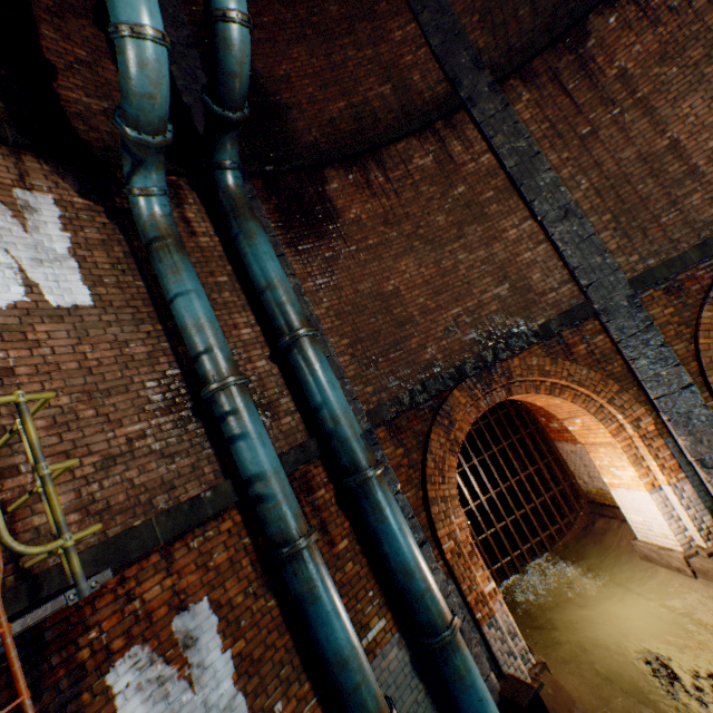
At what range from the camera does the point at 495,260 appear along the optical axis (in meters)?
7.04

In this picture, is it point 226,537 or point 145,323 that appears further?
point 145,323

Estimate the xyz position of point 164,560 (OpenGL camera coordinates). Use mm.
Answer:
(-1897, -2018, -3520)

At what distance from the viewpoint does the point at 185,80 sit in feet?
20.4

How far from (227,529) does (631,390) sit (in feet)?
23.1

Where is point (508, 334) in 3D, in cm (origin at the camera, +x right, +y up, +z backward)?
(290, 41, -679)

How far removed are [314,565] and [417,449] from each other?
259 cm

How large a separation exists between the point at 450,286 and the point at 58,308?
5973 millimetres

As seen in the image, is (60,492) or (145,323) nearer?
(60,492)

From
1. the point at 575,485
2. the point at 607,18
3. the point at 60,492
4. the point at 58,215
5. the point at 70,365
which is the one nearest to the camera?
the point at 60,492

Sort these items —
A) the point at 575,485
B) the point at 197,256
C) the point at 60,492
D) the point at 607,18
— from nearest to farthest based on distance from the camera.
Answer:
1. the point at 60,492
2. the point at 197,256
3. the point at 607,18
4. the point at 575,485

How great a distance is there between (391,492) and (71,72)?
302 inches

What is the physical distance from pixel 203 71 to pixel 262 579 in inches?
330

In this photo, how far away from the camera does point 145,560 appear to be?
340cm

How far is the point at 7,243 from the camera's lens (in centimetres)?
379

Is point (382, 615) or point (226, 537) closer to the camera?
point (226, 537)

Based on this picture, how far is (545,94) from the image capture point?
23.1 ft

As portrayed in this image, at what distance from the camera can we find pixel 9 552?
2758 mm

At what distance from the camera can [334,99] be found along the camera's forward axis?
24.6 feet

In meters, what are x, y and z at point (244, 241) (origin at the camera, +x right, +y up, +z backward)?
(-1.67, 1.72, -5.32)

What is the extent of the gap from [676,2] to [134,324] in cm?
1006

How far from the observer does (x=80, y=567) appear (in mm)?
2146

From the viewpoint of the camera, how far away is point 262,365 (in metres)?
5.26
